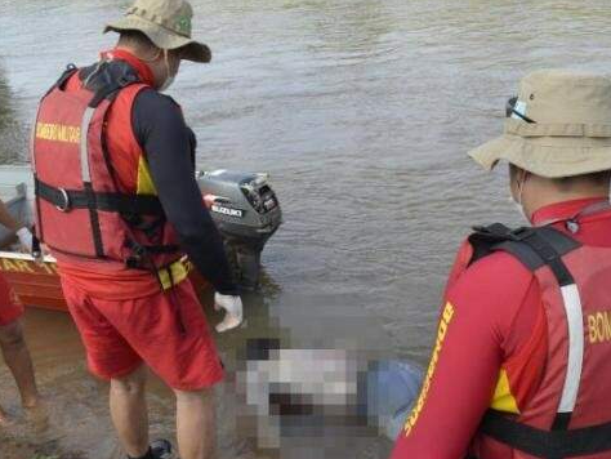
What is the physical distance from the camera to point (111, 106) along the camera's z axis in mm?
2904

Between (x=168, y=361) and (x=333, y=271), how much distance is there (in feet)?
14.3

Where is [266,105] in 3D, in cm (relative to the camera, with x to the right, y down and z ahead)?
(-67, -212, 1383)

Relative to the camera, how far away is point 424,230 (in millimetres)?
8169

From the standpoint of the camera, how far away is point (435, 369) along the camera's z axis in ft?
6.09

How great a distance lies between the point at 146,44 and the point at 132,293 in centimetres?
96

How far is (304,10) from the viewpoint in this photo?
22.3 metres

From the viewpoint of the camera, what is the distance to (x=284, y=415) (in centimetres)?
438

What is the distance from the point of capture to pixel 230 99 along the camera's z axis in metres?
14.5

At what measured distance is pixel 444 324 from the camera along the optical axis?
185 cm

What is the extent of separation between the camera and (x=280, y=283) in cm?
734

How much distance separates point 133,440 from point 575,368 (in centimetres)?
259

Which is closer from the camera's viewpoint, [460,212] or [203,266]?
[203,266]

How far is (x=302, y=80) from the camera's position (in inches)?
598

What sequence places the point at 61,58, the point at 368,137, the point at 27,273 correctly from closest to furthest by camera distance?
1. the point at 27,273
2. the point at 368,137
3. the point at 61,58

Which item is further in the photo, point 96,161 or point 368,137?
point 368,137

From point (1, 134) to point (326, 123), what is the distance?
6.17 m

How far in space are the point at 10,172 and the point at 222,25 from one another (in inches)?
585

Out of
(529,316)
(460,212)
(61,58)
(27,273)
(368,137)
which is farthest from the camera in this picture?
(61,58)

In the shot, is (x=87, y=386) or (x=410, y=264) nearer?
(x=87, y=386)

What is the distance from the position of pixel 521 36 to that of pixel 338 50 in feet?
12.3

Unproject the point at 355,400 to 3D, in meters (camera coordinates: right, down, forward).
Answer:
(0.26, 0.90, 4.26)

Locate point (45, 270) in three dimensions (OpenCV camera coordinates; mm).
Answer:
(-2045, 320, 6306)
